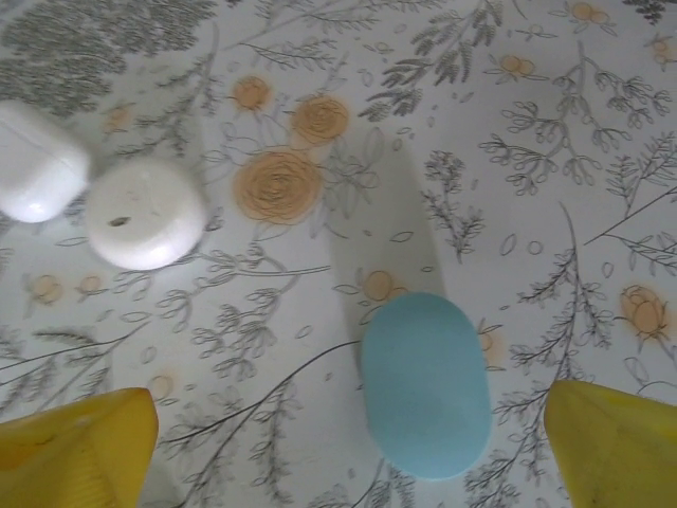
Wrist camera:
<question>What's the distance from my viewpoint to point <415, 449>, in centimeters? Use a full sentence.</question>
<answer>Point <415, 449> sits 12.6 cm from the camera.</answer>
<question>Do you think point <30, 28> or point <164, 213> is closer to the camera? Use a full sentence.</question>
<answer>Between point <164, 213> and point <30, 28>, the nearer to the camera turns out to be point <164, 213>.</answer>
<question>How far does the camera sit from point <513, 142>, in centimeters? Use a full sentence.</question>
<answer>From the viewpoint of this photo, point <513, 142> is 19.4 cm away.</answer>
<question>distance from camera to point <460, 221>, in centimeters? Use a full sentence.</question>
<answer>The image puts point <460, 221> at a depth of 18.0 cm.</answer>
